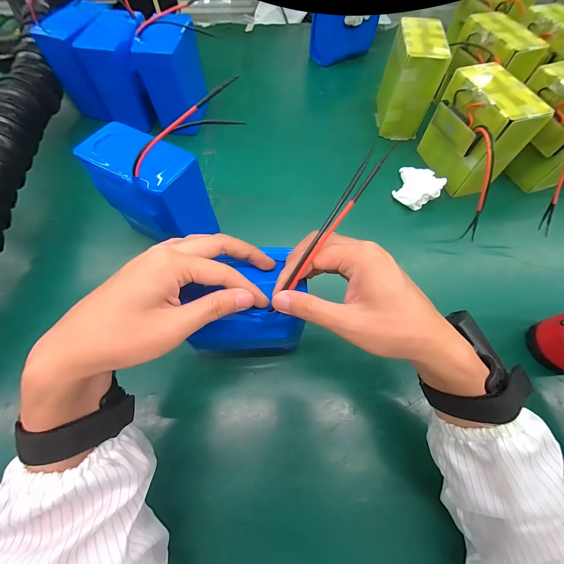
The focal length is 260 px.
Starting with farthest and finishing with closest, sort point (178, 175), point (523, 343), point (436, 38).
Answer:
point (436, 38), point (523, 343), point (178, 175)

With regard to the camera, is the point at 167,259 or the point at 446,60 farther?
the point at 446,60

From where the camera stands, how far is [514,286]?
39.4 cm

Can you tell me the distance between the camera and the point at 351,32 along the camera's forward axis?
620 mm

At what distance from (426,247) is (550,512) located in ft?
1.15

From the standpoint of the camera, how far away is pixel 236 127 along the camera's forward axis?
597mm

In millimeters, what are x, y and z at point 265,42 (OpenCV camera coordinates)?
(-46, -688, 749)

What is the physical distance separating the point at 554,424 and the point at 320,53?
0.85 metres

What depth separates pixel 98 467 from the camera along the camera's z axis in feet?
0.58

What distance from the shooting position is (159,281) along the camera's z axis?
167mm

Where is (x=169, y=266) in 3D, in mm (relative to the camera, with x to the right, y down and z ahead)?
(-74, -10, 170)

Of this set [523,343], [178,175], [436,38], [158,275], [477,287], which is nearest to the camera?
[158,275]

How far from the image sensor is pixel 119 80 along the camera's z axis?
0.47 metres

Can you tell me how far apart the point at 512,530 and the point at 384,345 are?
0.18m

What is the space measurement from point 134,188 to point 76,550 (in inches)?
12.24

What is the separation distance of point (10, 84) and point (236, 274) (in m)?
0.57

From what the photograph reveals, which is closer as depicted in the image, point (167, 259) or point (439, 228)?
point (167, 259)

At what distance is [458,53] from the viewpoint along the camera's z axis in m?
0.52

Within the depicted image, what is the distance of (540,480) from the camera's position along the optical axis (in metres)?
0.18

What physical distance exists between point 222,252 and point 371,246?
0.387 ft

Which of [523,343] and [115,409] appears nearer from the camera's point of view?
[115,409]

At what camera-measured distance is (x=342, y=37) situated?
0.62m

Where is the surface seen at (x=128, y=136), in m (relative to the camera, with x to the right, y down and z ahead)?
(-0.201, -0.190, 0.341)
